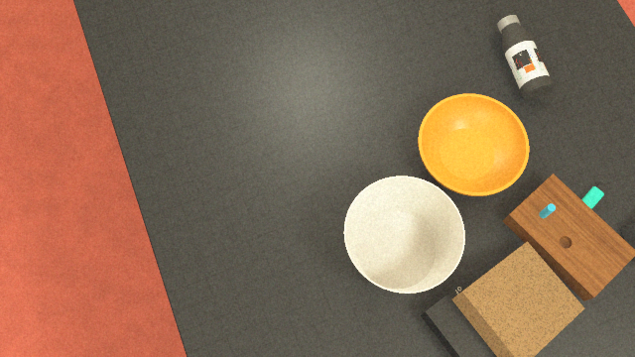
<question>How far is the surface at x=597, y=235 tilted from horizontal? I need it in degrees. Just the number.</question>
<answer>0</answer>
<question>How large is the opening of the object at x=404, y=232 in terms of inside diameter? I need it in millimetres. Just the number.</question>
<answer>141</answer>
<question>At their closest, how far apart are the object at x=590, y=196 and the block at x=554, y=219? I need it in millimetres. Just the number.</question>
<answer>10</answer>
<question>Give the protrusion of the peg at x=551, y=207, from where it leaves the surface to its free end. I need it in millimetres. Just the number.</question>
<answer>31</answer>
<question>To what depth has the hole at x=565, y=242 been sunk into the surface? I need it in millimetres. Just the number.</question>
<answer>8</answer>
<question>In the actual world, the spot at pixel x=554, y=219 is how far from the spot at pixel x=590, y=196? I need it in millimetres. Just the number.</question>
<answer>79</answer>
